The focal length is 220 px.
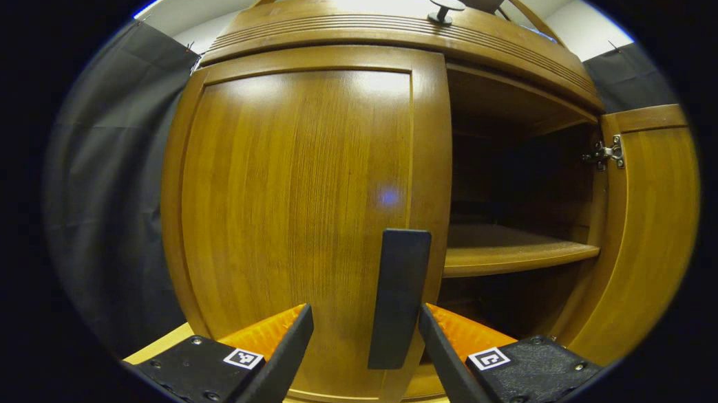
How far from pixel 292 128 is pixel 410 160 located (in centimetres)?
10.3

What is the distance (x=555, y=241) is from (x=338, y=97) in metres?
0.393

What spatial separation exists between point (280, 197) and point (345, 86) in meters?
0.123

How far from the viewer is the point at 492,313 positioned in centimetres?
45.0

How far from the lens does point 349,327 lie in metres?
0.178

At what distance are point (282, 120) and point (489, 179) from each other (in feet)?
1.782

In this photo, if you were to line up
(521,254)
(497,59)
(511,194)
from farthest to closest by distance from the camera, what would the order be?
1. (511,194)
2. (521,254)
3. (497,59)

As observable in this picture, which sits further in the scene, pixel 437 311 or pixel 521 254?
pixel 521 254

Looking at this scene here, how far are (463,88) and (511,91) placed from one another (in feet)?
0.209

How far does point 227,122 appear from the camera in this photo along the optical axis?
17.2cm

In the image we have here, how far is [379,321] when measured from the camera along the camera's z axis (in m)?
0.136

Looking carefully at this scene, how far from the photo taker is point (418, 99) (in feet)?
0.548

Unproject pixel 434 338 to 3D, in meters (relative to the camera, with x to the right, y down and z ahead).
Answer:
(0.043, 0.090, 0.099)

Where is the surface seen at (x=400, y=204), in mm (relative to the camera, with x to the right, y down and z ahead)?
(33, 3, 172)

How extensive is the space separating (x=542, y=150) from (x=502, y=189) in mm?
191

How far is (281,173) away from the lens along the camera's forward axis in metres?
0.174

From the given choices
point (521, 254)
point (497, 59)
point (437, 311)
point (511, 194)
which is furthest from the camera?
point (511, 194)

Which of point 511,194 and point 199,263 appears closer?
point 199,263

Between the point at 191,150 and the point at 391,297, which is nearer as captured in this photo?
the point at 391,297

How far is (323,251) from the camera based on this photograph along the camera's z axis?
0.176m

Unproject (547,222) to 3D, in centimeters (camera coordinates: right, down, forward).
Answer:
(36.6, 4.8, 31.2)

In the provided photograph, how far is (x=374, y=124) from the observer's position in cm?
17.1

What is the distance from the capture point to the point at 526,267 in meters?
0.175
